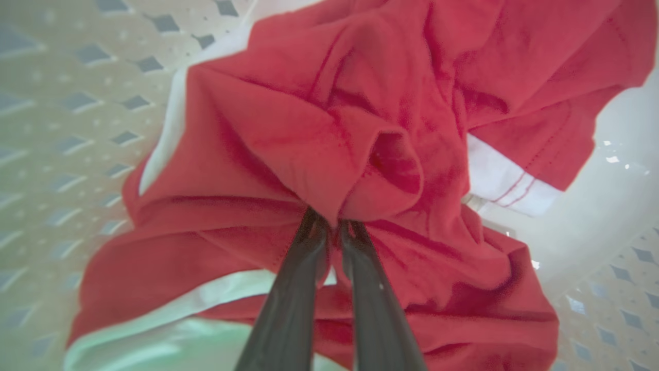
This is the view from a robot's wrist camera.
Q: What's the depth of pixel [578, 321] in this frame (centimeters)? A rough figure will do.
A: around 11 centimeters
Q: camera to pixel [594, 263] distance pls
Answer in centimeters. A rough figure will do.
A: around 12 centimeters
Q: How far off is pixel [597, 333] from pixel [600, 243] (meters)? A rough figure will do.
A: around 0.04 meters
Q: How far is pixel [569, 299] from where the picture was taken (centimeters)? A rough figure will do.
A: around 12 centimeters
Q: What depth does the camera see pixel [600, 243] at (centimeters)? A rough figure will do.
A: around 12 centimeters
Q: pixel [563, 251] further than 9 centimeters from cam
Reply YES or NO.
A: YES
